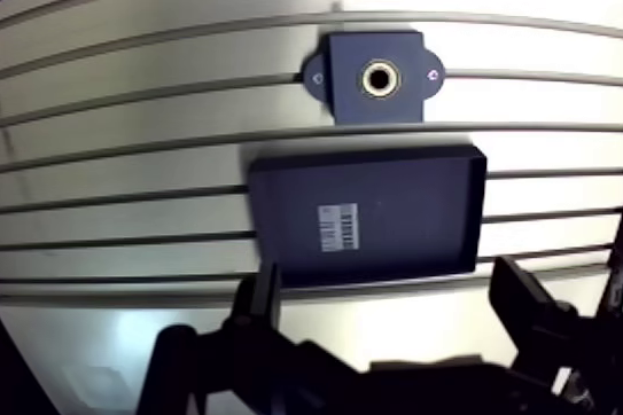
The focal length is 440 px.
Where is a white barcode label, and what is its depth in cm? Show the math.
Pixel: (337, 227)
Edge pixels: (319, 228), (357, 227)
Span in pixels = sqrt((357 - 319)^2 + (228 - 227)^2) = 38 px
Physical span ≈ 3.6 cm
Depth = focal length * physical span / span in pixels = 440 * 3.6 / 38 = 41.7 cm
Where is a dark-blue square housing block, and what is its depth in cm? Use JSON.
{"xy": [343, 101], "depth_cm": 34.2}
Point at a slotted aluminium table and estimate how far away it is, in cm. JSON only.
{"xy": [113, 149], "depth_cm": 39.2}
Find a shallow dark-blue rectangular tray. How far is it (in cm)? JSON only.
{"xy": [428, 218], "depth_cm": 41.7}
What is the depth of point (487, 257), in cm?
45.0
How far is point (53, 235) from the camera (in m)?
0.433
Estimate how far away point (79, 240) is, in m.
0.435
